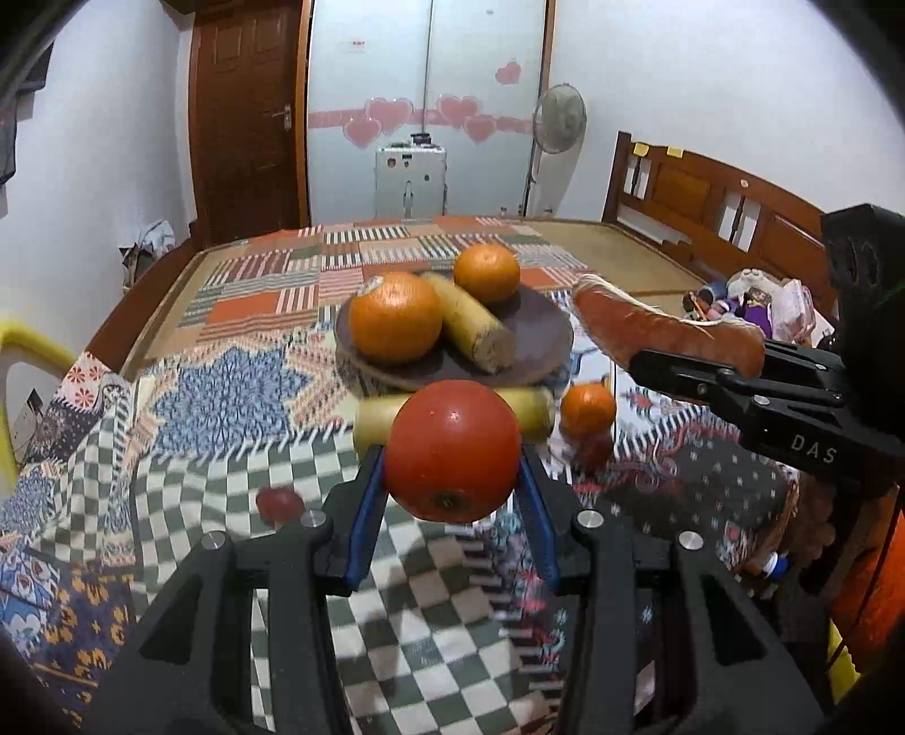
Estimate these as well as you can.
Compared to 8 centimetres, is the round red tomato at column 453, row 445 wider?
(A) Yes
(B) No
B
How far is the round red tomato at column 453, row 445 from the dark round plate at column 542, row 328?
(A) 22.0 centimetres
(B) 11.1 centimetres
A
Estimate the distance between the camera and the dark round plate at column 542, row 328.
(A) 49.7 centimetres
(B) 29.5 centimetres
B
